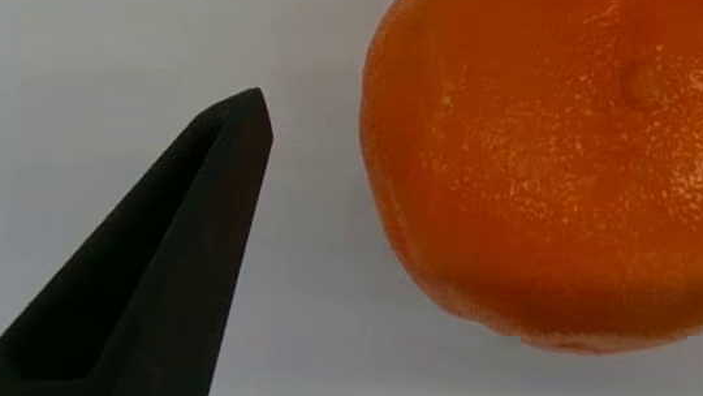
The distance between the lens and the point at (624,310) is 110 millimeters.
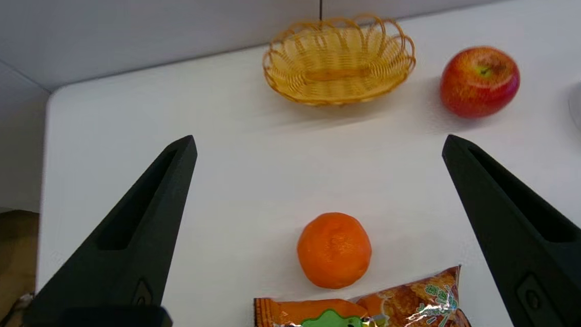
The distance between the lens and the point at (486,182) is 94 millimeters.
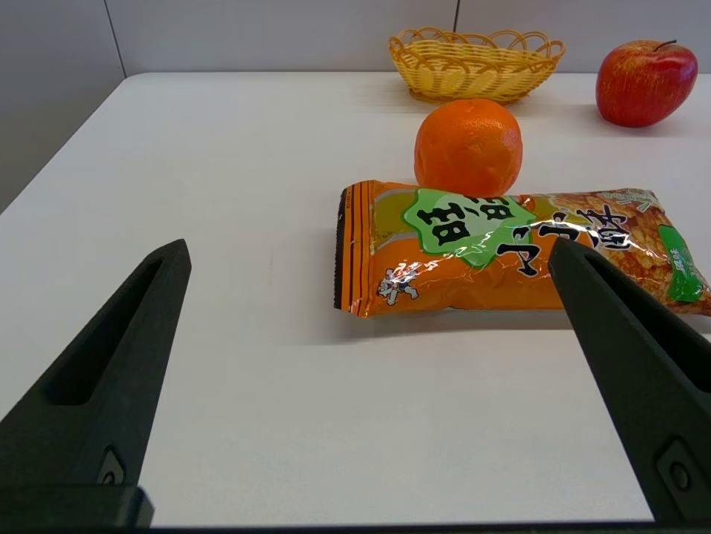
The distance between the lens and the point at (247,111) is 500 millimeters.
